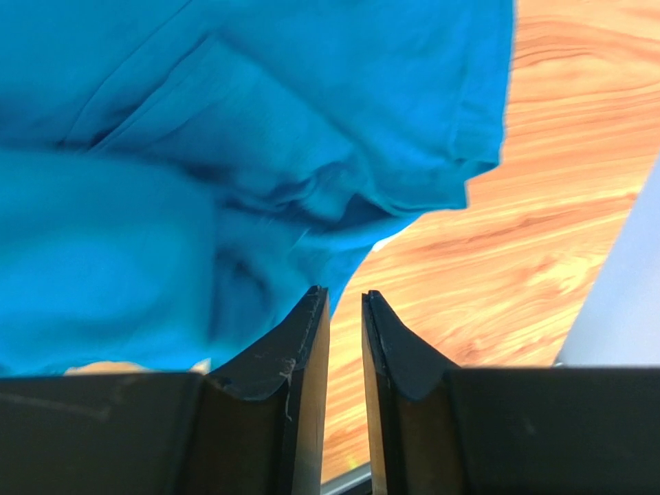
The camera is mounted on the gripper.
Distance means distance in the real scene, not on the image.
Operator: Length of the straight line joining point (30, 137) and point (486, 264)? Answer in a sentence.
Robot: Going straight from point (30, 137) to point (486, 264) covers 299 millimetres.
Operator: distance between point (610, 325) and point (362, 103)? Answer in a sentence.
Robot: The 3D distance between point (610, 325) and point (362, 103) comes to 437 millimetres.
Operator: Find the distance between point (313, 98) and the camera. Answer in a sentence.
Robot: In this image, the depth of point (313, 98) is roughly 200 millimetres.
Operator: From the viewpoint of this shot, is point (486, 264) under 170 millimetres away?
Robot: No.
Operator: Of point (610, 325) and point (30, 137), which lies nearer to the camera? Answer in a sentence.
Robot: Weighing point (610, 325) against point (30, 137) for camera distance, the nearer is point (30, 137).
